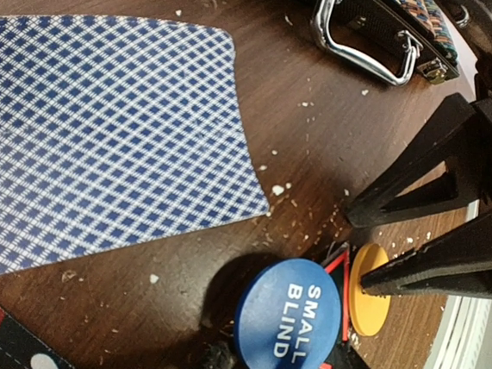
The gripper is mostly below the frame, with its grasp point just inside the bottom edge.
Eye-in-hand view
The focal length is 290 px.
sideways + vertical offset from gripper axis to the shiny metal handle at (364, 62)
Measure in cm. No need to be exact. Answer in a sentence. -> The sideways and vertical offset from the gripper's axis to the shiny metal handle at (364, 62) is 5 cm to the right and 10 cm up.
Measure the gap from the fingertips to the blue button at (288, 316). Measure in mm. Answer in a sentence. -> The blue button at (288, 316) lies roughly 15 mm from the fingertips.
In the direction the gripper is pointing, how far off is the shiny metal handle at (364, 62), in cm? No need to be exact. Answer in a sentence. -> The axial distance from the jaws to the shiny metal handle at (364, 62) is 13 cm.
